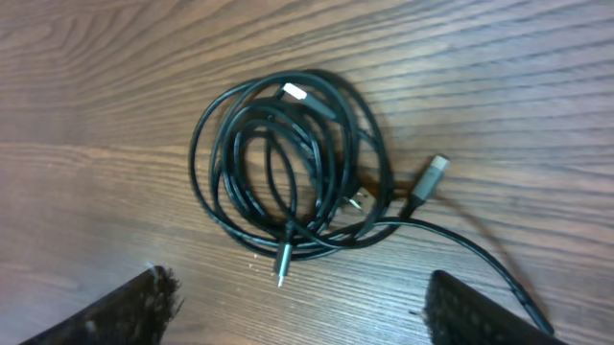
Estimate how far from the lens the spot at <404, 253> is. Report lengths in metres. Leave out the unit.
0.204
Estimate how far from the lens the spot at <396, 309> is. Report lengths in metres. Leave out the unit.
0.213
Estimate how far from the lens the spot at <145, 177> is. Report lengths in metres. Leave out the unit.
0.290
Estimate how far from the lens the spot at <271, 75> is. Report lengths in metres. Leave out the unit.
0.208
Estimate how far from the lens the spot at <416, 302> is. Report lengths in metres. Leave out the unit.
0.206
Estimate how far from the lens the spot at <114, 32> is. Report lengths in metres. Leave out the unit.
0.277
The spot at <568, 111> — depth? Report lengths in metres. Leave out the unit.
0.159
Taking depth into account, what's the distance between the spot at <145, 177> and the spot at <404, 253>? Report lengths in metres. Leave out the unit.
0.236
